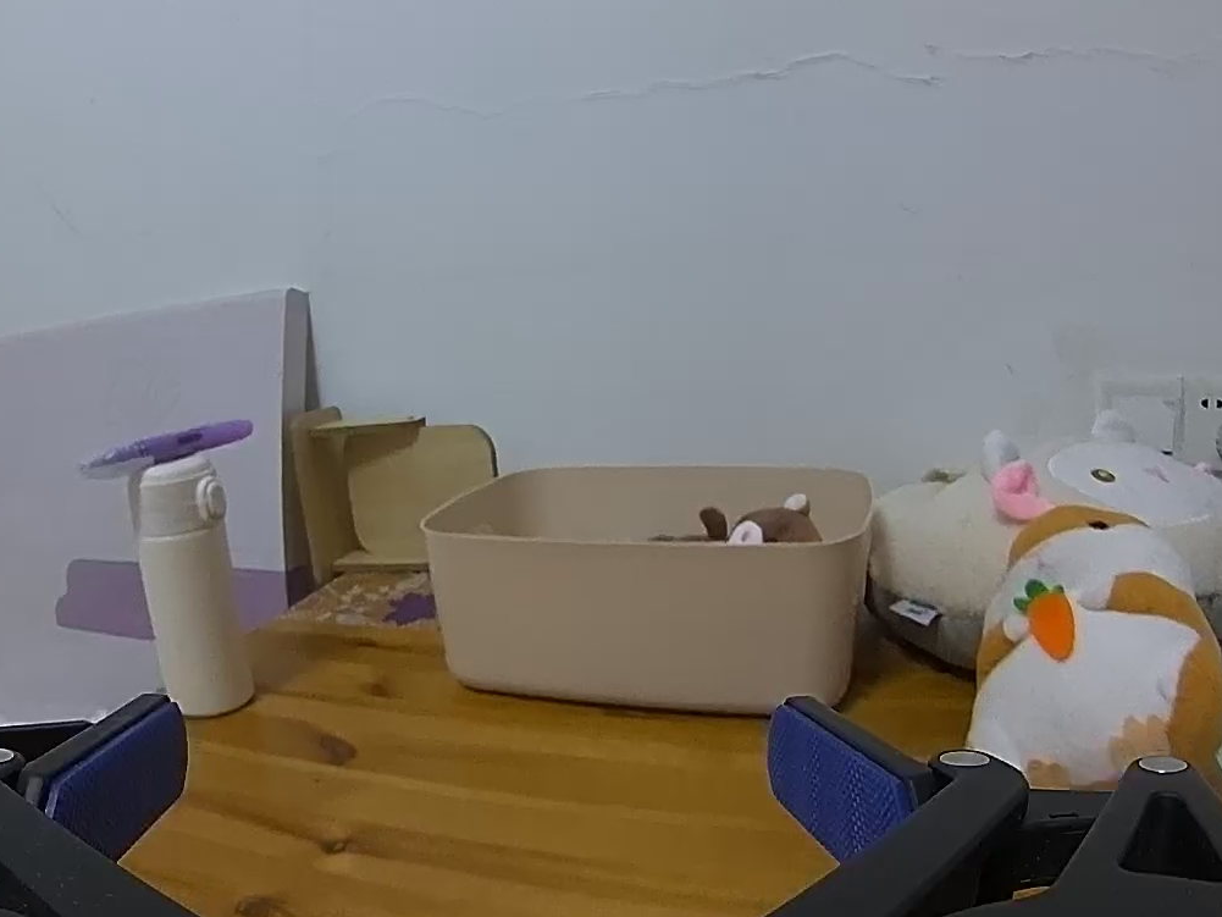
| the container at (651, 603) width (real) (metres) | 0.28 |
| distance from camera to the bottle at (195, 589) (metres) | 0.60 |
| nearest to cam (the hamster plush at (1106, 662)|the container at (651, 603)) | hamster plush |
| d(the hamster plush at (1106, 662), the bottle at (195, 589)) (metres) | 0.55 |
